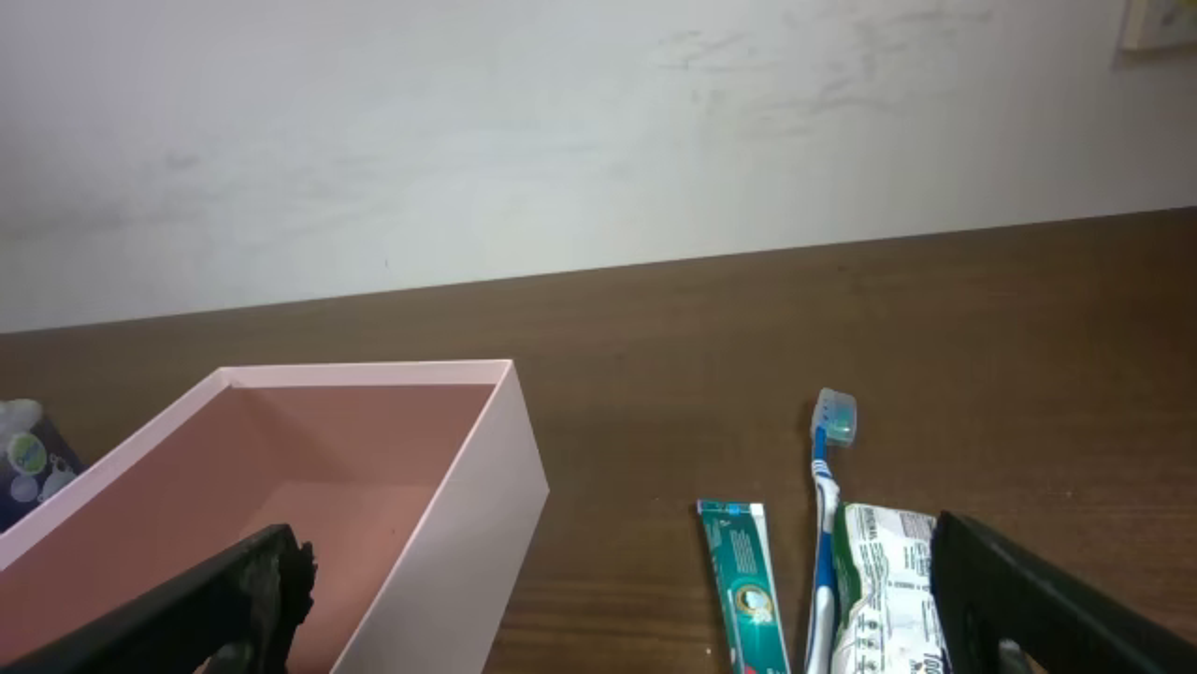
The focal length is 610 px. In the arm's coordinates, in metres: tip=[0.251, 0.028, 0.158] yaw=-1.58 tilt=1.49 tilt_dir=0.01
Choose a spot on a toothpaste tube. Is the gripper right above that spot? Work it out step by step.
Toothpaste tube: at (747, 585)
Going straight down, the gripper lands: below the image
Offset right in the image ≈ 0.041 m
Offset up in the image ≈ 0.109 m
Image right, in the arm's axes = (cos(yaw), sin(yaw)) = (cos(-1.58), sin(-1.58)) = (-0.009, -1.000)
Image up, in the arm's axes = (-sin(yaw), cos(yaw)) = (1.000, -0.009)
Move = offset right × image right + offset up × image up = 0.041 × (-0.009, -1.000) + 0.109 × (1.000, -0.009) = (0.109, -0.042) m
Goal = tip + move = (0.251, 0.028) + (0.109, -0.042) = (0.360, -0.014) m
Distance to move = √(0.109² + (-0.042)²) = 0.117 m
Lined up (within 0.02 m)? 0.117 ≥ 0.02, so no
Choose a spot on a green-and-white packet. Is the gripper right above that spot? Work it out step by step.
Green-and-white packet: at (885, 590)
Going straight down, the gripper lands: below the image
Offset right in the image ≈ 0.091 m
Offset up in the image ≈ 0.091 m
Image right, in the arm's axes = (cos(yaw), sin(yaw)) = (cos(-1.58), sin(-1.58)) = (-0.009, -1.000)
Image up, in the arm's axes = (-sin(yaw), cos(yaw)) = (1.000, -0.009)
Move = offset right × image right + offset up × image up = 0.091 × (-0.009, -1.000) + 0.091 × (1.000, -0.009) = (0.090, -0.092) m
Goal = tip + move = (0.251, 0.028) + (0.090, -0.092) = (0.341, -0.064) m
Distance to move = √(0.090² + (-0.092)²) = 0.129 m
Lined up (within 0.02 m)? 0.129 ≥ 0.02, so no
